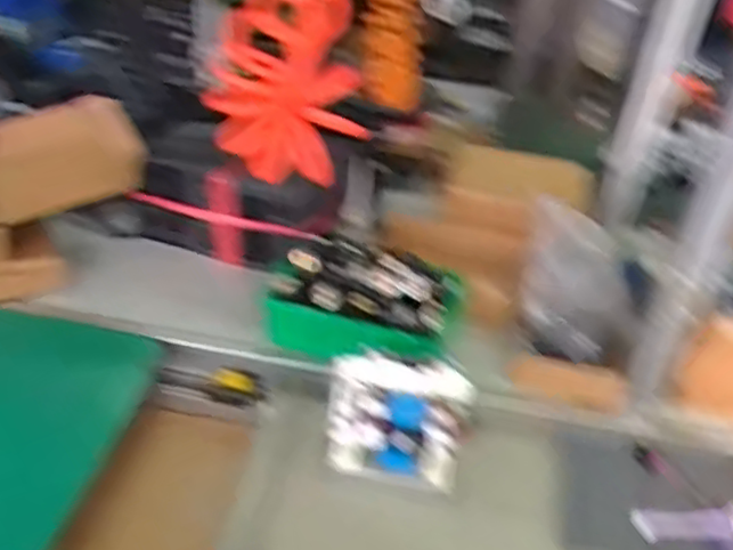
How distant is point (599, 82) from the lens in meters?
1.426

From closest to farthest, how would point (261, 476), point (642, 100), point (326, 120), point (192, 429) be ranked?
1. point (326, 120)
2. point (261, 476)
3. point (192, 429)
4. point (642, 100)

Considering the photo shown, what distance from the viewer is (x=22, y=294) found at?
100.9 centimetres

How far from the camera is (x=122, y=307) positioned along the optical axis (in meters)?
1.013

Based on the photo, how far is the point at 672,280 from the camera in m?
0.882

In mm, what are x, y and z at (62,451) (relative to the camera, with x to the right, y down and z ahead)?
(-368, 213, 934)

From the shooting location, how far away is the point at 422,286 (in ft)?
3.231

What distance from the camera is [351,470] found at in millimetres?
822

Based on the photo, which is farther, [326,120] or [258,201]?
[258,201]

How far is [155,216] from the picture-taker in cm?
110.6

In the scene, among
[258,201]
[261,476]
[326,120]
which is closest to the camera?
[326,120]

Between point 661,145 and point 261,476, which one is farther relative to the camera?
point 661,145

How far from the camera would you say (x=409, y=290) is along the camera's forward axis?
0.975 meters

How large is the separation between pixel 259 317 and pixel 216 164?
0.218 metres

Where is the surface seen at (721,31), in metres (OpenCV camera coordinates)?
(0.531, -0.364, 1.193)

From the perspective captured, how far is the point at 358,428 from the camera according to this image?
0.809 meters

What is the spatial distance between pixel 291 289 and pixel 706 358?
0.508 m

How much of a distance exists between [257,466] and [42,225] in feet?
1.566

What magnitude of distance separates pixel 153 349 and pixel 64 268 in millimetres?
172

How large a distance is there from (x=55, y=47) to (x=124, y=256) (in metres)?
0.511

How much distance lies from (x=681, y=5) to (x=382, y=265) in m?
0.582

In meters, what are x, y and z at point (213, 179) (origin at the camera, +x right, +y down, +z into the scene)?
(-0.205, -0.127, 1.051)
